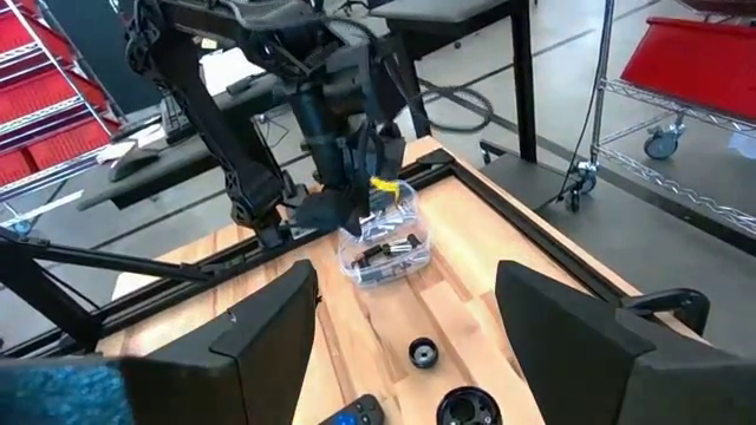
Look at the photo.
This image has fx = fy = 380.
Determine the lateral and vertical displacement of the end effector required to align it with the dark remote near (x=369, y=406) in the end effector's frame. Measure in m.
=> Left by 0.018 meters, then down by 0.297 meters
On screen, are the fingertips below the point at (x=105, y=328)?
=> No
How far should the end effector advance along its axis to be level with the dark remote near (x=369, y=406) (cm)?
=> 22.5 centimeters
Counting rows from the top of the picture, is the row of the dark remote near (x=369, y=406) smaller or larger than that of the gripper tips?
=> Larger
